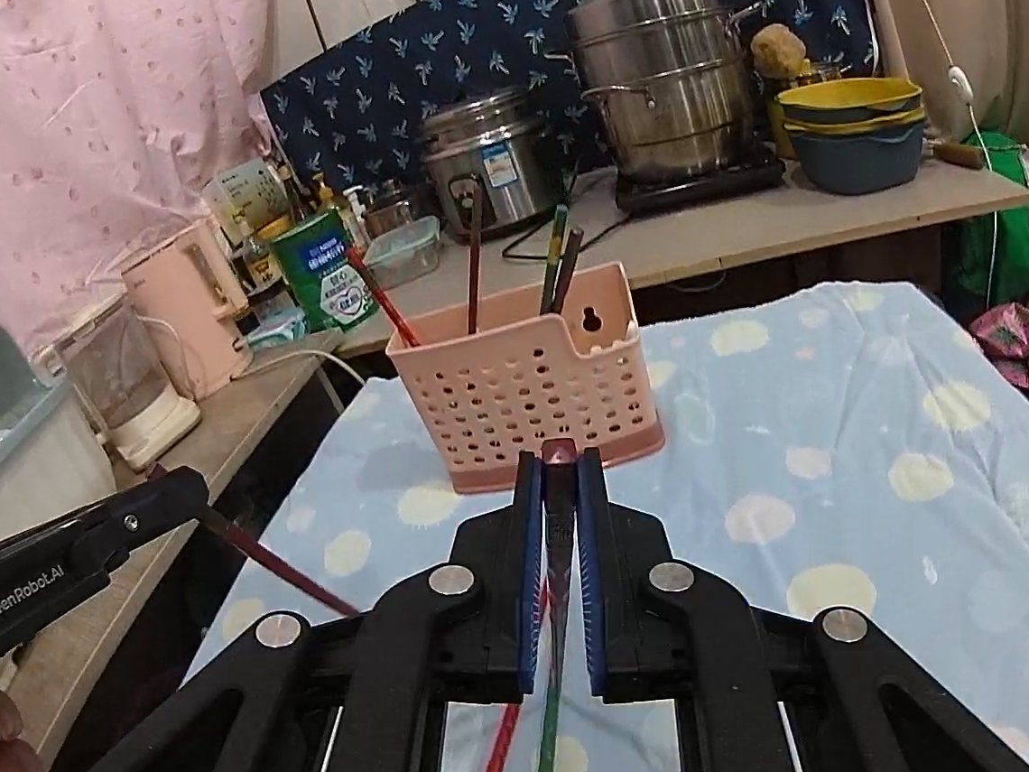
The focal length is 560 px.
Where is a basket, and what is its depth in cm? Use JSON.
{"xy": [533, 378], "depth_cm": 41.2}
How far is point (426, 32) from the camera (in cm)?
111.7
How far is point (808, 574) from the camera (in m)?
0.29
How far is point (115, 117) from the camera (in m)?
0.79
